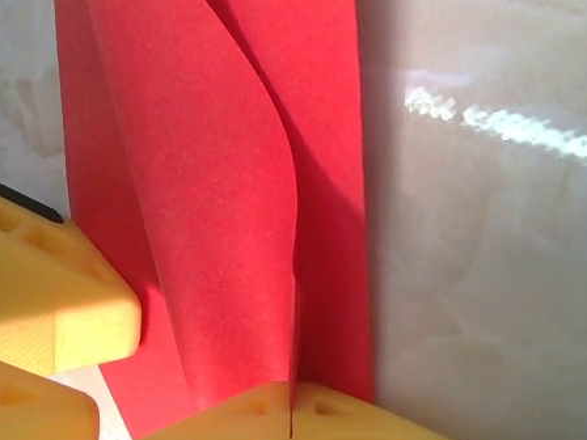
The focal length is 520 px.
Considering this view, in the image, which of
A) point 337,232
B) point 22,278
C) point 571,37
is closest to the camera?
point 571,37

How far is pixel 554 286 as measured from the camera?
0.215ft

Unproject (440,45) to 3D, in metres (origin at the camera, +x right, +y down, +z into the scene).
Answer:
(0.020, -0.024, 0.070)

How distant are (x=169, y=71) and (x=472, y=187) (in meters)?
0.06

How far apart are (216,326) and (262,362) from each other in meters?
0.01

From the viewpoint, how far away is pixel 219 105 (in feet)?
0.29

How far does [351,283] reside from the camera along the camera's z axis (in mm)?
82

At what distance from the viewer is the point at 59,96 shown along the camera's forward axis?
0.436 feet

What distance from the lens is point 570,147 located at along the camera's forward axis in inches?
2.45

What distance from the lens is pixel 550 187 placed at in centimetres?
6.4

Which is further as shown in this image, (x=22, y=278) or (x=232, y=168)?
(x=22, y=278)

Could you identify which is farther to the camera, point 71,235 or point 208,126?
point 71,235

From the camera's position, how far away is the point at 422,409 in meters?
0.08

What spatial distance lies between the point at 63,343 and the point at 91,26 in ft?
0.23

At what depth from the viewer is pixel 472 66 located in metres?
0.07

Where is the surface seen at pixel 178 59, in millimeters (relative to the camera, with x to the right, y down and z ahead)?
(-20, -29, 91)

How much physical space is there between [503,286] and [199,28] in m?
0.06

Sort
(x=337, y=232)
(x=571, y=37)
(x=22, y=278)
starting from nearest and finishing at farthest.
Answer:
(x=571, y=37) < (x=337, y=232) < (x=22, y=278)

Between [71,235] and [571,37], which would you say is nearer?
[571,37]

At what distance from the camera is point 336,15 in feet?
0.25

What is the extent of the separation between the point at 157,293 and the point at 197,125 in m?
0.04

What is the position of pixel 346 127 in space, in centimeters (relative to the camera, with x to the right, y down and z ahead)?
(0.8, -1.4, 7.8)
